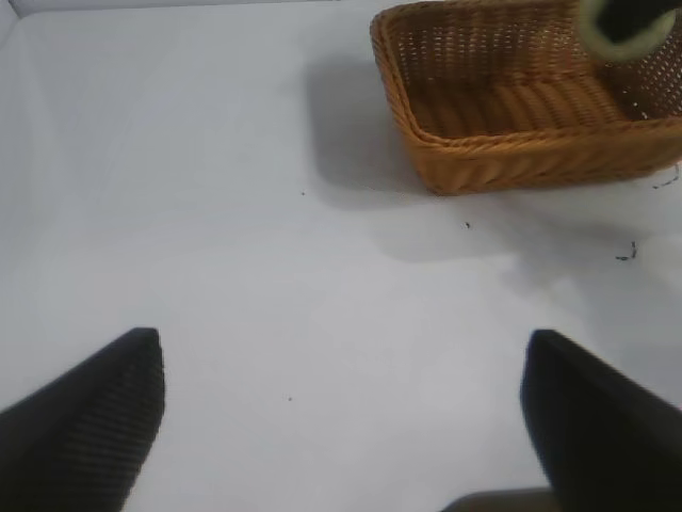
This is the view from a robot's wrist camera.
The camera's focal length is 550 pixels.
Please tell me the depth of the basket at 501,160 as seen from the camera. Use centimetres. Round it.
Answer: 38
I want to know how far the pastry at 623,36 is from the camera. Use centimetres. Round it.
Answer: 36
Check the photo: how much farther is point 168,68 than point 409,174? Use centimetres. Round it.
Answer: 9
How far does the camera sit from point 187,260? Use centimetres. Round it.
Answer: 40
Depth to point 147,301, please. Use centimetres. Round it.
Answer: 38
